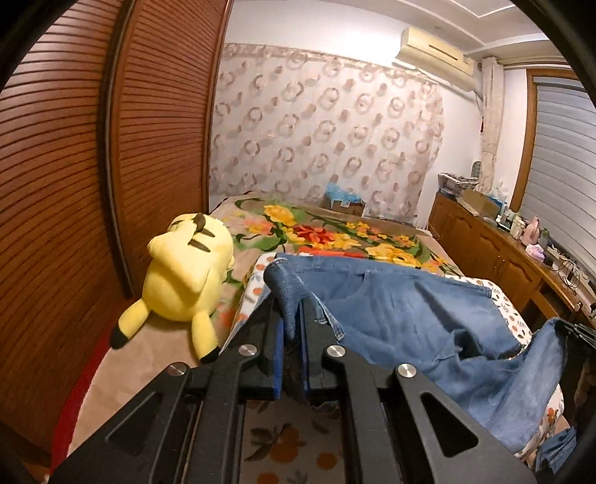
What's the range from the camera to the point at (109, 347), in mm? Somewhere near 393 mm.
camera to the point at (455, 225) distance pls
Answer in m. Looks like 1.717 m.
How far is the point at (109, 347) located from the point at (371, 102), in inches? About 91.8 in, straight-line.
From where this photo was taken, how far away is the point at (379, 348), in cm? 24.9 cm, roughly.
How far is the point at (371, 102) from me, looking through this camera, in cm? Its depth is about 167.5 cm.
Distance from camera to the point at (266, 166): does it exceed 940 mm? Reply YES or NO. YES
